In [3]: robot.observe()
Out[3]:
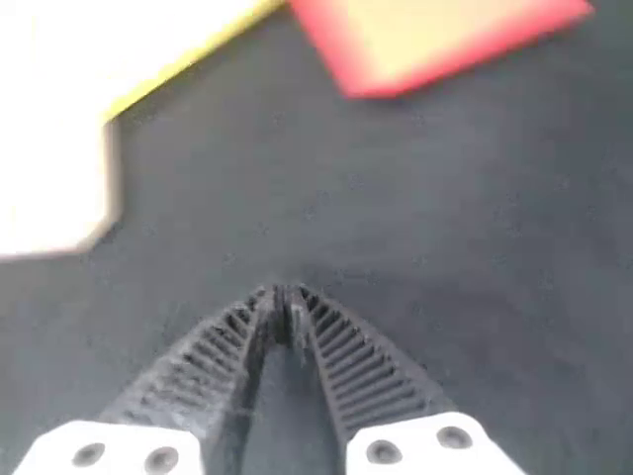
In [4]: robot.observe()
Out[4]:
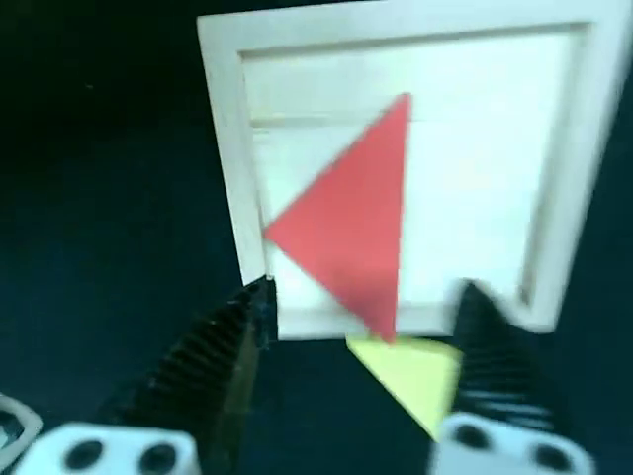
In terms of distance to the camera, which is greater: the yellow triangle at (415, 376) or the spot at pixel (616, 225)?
yellow triangle at (415, 376)

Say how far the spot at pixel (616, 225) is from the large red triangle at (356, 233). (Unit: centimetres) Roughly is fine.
10

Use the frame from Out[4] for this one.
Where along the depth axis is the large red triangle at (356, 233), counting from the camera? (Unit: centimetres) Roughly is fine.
17

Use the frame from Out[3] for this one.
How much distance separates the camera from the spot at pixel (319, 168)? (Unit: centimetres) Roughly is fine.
14

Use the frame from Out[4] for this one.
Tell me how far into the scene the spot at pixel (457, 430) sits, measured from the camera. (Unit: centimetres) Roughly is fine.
8

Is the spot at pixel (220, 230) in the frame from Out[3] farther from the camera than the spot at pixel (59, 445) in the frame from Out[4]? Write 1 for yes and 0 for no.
1

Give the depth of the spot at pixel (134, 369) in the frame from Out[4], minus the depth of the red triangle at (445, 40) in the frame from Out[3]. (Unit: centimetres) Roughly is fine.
7

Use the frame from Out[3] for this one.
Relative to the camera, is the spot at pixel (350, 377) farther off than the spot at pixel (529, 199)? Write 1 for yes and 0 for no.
0

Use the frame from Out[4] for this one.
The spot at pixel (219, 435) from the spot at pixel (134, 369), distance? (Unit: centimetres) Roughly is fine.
15

